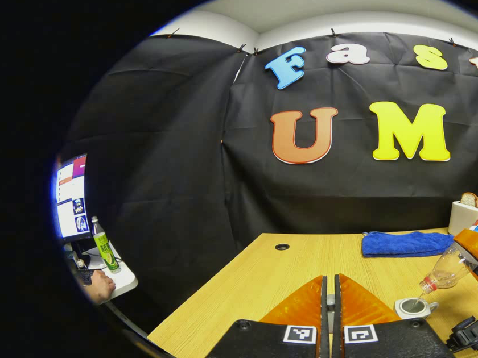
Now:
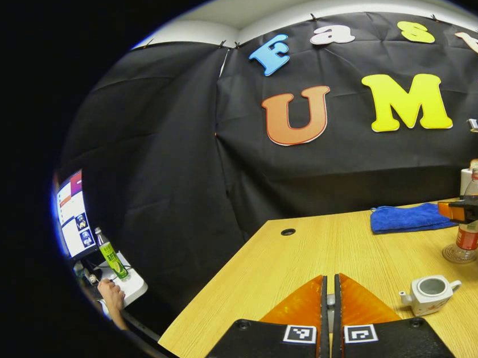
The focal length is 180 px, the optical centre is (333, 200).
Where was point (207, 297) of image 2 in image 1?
[202, 301]
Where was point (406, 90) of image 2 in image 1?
[410, 119]
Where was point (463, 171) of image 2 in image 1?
[454, 204]
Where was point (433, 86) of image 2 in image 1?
[437, 117]
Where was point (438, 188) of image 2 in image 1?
[428, 219]
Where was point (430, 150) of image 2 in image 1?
[425, 181]
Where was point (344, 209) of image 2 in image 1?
[337, 230]
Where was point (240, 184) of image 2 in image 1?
[240, 194]
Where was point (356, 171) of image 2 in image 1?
[353, 195]
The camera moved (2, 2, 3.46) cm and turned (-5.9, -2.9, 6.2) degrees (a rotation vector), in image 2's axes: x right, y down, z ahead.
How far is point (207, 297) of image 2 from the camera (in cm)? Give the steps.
Match in image 1: (202, 301)
Lens distortion: too large to triangulate
Estimated depth ≈ 25.2 cm
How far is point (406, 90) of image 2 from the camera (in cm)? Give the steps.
Match in image 1: (410, 119)
Lens distortion: too large to triangulate
Estimated depth ≈ 56.6 cm
